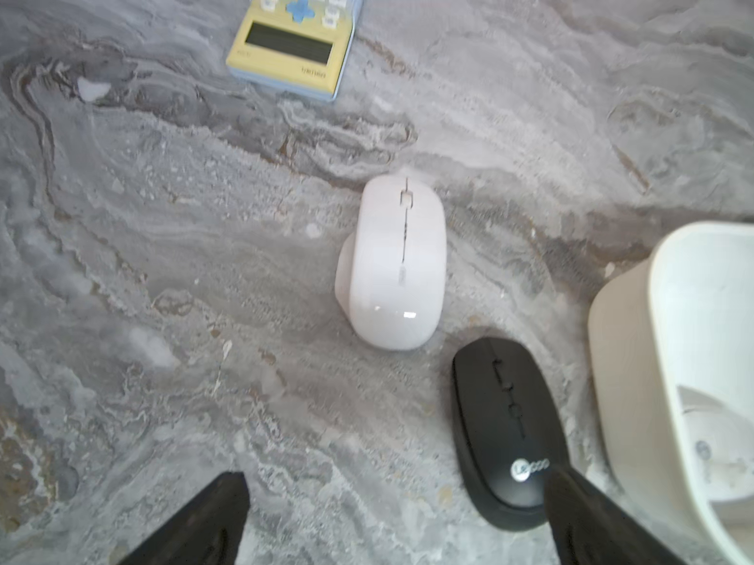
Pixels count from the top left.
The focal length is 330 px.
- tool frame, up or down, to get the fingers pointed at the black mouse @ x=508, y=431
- For pointing at the black mouse @ x=508, y=431, the required vertical shift in the end effector's frame is down.
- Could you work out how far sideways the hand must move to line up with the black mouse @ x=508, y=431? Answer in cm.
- Should be 5.9cm to the right.
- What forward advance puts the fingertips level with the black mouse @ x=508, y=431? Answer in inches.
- Estimated 2.4in.
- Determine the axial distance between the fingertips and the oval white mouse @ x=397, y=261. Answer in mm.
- 112mm ahead.
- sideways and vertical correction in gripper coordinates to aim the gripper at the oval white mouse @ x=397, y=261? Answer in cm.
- Move the gripper 0.1cm to the right and 2.0cm up.
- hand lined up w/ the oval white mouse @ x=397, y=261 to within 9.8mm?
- no
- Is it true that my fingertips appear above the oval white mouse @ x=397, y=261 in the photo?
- No.
